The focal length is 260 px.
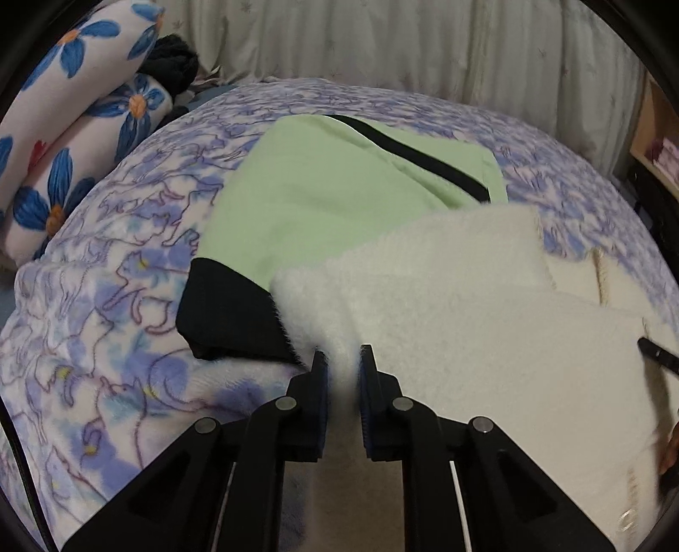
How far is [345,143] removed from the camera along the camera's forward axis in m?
0.25

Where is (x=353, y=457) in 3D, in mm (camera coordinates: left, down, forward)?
(-7, 75, 98)

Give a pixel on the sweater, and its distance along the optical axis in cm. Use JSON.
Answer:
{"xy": [488, 323], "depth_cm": 13.6}

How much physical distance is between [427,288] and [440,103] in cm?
82.8

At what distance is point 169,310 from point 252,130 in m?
0.35

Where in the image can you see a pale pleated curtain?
(403, 47)

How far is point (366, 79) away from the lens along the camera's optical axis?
82.8 cm

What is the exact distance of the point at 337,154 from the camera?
0.764 feet

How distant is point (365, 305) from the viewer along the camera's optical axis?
13.5 cm

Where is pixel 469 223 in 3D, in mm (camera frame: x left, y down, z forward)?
(-99, -49, 175)

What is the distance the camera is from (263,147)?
237 mm

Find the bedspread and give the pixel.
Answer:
[106, 340]

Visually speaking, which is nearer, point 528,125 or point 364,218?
point 364,218

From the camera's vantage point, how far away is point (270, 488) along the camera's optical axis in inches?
1.77

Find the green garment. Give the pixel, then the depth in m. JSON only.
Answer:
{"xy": [331, 191], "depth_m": 0.203}

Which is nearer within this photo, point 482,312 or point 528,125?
point 482,312

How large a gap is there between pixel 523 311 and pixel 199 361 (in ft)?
0.71

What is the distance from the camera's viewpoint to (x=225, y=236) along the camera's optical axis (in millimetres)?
164

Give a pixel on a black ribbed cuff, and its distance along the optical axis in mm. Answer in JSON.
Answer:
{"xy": [229, 319], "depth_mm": 138}

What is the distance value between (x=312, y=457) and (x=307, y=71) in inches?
48.86

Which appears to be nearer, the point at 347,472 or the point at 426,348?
the point at 347,472

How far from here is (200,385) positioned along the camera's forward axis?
0.459ft
